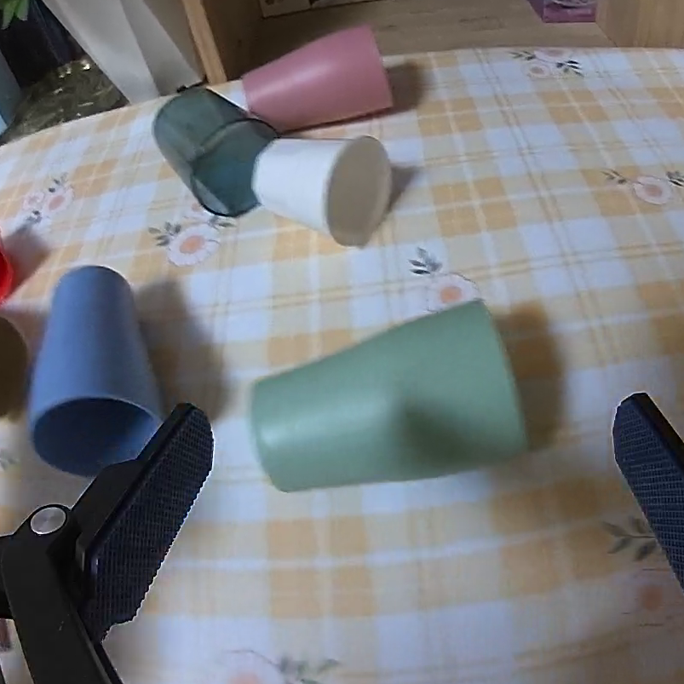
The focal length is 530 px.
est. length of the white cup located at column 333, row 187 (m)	0.09
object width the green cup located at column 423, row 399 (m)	0.06
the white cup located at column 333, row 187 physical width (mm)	53
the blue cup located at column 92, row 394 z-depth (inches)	8
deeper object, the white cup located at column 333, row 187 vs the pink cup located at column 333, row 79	pink cup
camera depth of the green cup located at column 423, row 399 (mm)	189
